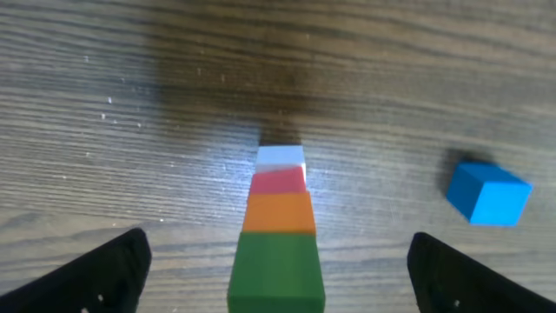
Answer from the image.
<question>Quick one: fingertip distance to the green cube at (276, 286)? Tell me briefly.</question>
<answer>From the fingertips, the distance to the green cube at (276, 286) comes to 0.9 in.</answer>
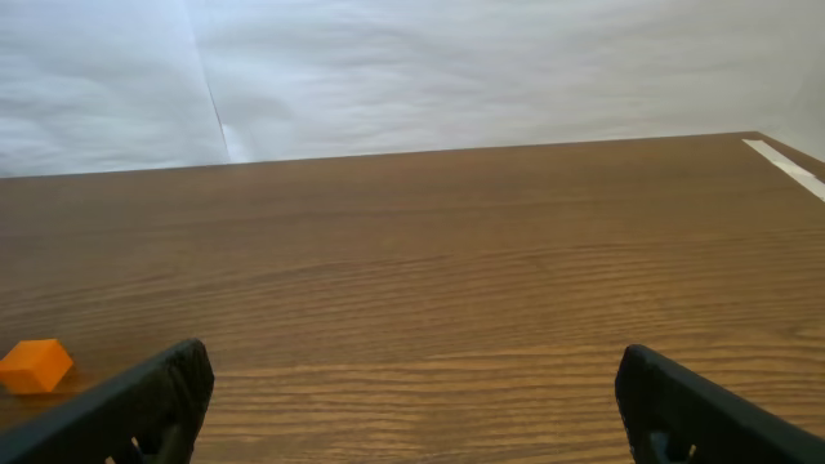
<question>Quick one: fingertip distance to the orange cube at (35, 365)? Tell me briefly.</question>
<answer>From the fingertips, the distance to the orange cube at (35, 365) comes to 12.9 in.</answer>
